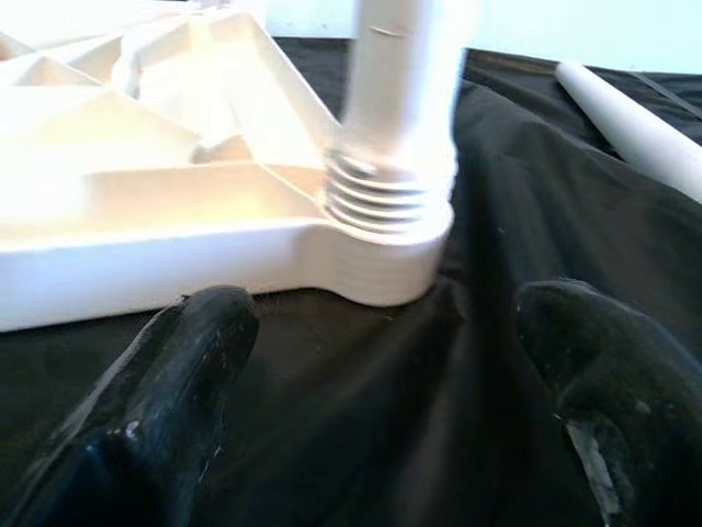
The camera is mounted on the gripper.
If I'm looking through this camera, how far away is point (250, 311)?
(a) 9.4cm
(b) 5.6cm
(a) 9.4cm
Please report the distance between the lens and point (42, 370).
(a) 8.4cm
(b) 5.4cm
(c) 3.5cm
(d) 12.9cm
(d) 12.9cm
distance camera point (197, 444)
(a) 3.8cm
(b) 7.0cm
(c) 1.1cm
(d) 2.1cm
(b) 7.0cm
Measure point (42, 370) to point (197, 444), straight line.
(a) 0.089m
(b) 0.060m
(a) 0.089m
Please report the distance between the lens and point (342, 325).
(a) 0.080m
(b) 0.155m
(b) 0.155m
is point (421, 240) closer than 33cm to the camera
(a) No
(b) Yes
(b) Yes
